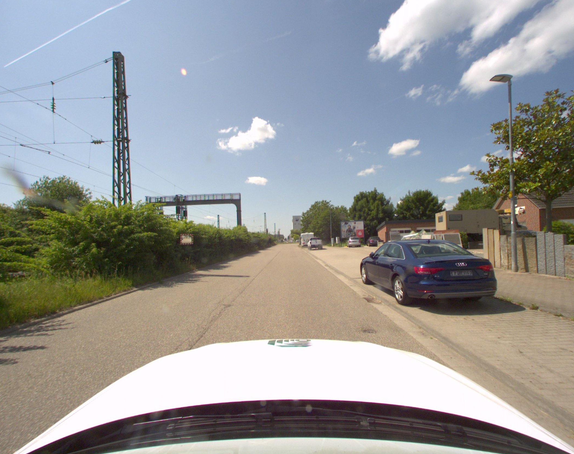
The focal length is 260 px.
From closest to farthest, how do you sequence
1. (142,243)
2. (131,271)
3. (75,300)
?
(75,300), (131,271), (142,243)

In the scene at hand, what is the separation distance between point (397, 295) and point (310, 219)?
53.1 metres

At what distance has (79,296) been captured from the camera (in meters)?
6.24

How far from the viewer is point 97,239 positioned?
28.6 feet

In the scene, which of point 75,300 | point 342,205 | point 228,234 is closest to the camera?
point 75,300

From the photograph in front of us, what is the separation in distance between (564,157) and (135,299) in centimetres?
1321

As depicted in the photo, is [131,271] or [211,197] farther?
[211,197]

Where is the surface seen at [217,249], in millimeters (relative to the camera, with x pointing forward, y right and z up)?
(19898, -5285, -1702)

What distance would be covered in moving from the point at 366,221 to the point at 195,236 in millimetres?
35810

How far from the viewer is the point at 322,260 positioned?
18.5 meters

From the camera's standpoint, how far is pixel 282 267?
14.8 meters

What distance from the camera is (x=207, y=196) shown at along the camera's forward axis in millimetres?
45360

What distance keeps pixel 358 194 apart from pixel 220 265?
1627 inches

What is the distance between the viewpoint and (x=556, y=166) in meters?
8.99

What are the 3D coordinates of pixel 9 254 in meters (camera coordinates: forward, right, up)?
(5.02, -5.32, -0.52)

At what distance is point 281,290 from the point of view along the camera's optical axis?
7768 millimetres

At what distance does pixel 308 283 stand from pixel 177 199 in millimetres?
41150

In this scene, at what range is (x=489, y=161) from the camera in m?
9.65

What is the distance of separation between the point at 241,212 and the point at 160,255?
33769 millimetres

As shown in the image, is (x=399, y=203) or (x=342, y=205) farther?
(x=342, y=205)

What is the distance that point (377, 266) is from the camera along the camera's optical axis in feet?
23.8

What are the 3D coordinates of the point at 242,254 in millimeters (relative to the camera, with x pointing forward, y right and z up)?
(26985, -4617, -2812)

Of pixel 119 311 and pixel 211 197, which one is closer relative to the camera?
pixel 119 311
